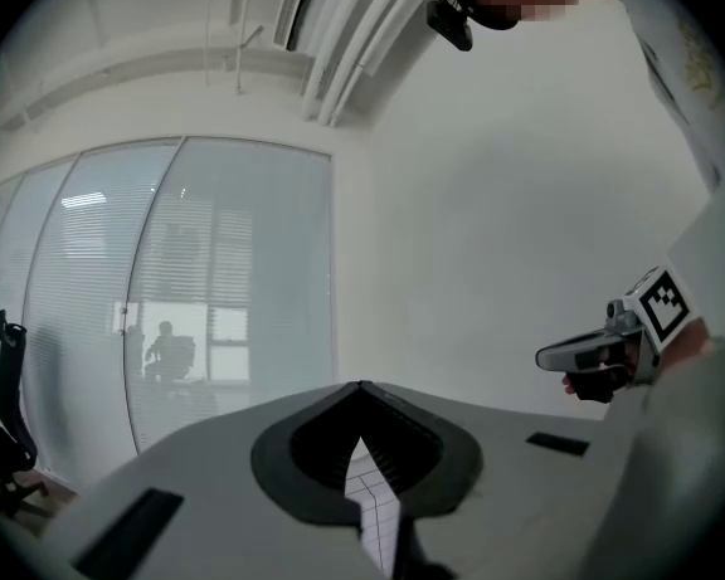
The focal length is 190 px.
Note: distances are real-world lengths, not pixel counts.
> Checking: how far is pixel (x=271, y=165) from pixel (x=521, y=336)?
approximately 1469mm
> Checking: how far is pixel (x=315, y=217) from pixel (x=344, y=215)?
approximately 187mm
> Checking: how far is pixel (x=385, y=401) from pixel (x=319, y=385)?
approximately 918mm
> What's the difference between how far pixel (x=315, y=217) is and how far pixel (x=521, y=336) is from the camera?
approximately 611mm
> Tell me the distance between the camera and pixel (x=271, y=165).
approximately 991mm
